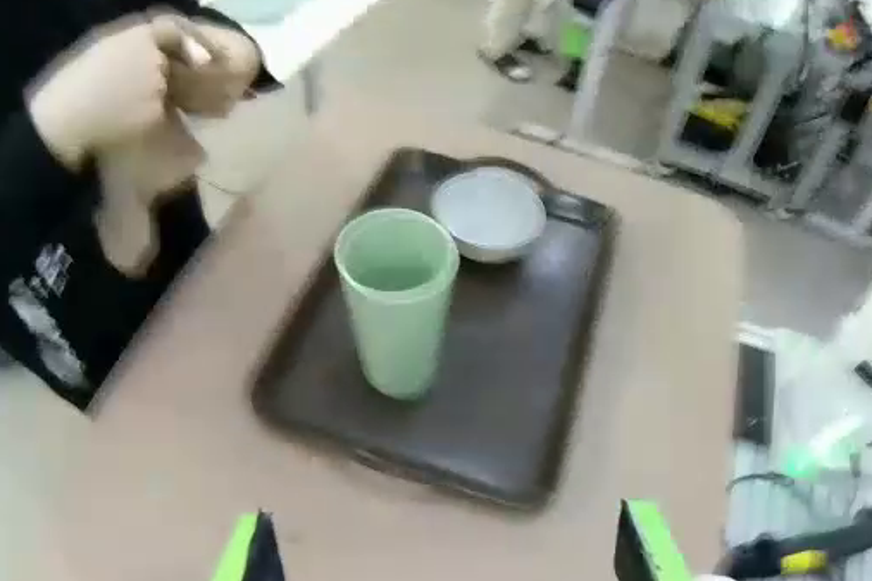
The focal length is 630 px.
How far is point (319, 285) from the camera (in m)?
0.616
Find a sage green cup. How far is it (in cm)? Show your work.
Location: (395, 256)
Opposite edges: (347, 304), (448, 304)
Span in the image = 448 - 347 = 101 px
True span: about 7.5 cm
Depth = focal length * true span / span in the image = 630 * 7.5 / 101 = 46.8 cm
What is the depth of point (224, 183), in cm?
190.6
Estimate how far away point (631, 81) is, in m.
2.555
